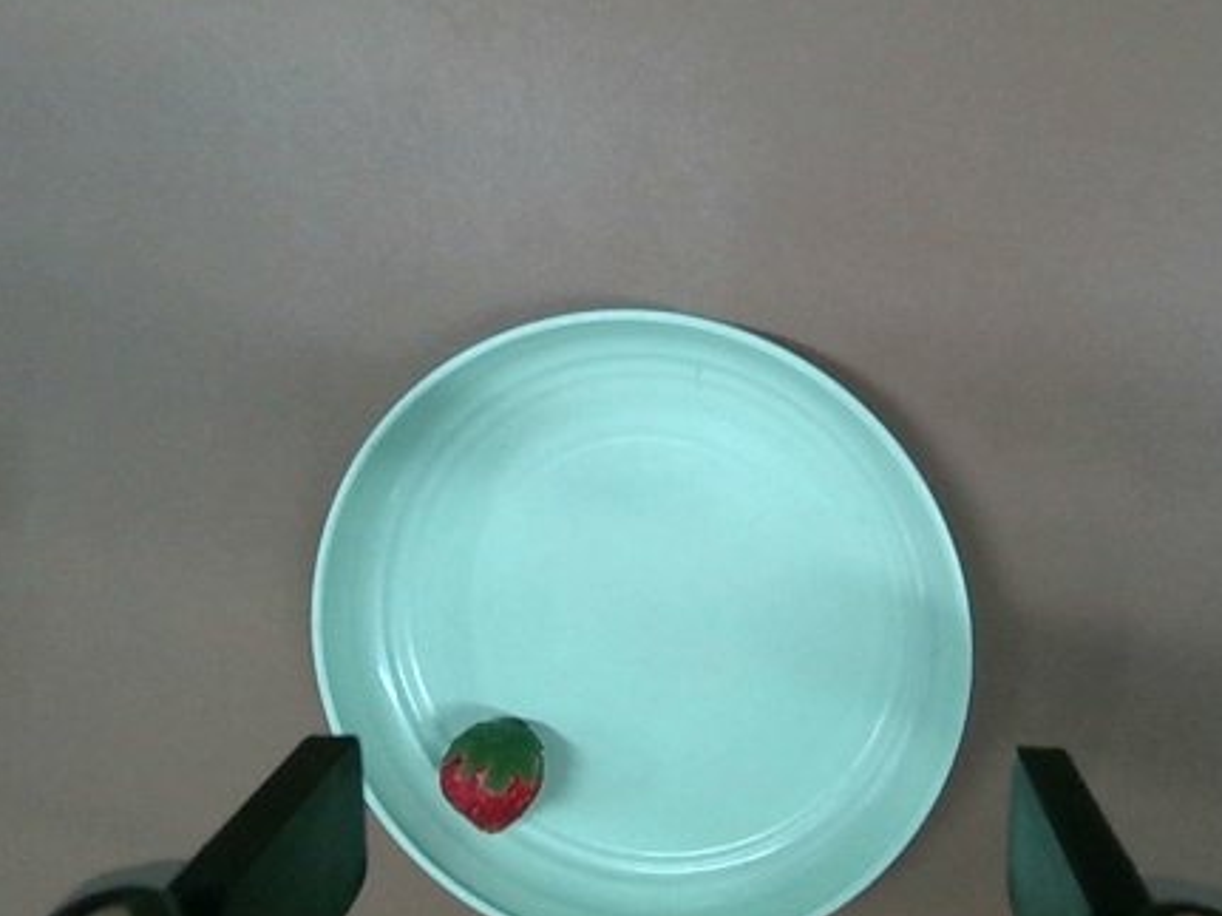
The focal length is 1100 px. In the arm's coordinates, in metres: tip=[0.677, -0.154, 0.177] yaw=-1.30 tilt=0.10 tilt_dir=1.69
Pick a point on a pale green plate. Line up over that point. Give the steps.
Pale green plate: at (690, 551)
Where the gripper would land: (780, 553)
Error right in the image ≈ -0.029 m
Error up in the image ≈ 0.001 m
Image right, in the arm's axes = (cos(yaw), sin(yaw)) = (cos(-1.30), sin(-1.30)) = (0.267, -0.964)
Image up, in the arm's axes = (-sin(yaw), cos(yaw)) = (0.964, 0.267)
Move = error right × image right + error up × image up = -0.029 × (0.267, -0.964) + 0.001 × (0.964, 0.267) = (-0.007, 0.028) m
New position = tip + move = (0.677, -0.154) + (-0.007, 0.028) = (0.670, -0.126) m
Distance to move = √((-0.007)² + 0.028²) = 0.029 m
Lined up already (within 0.02 m)? 0.029 ≥ 0.02, so no
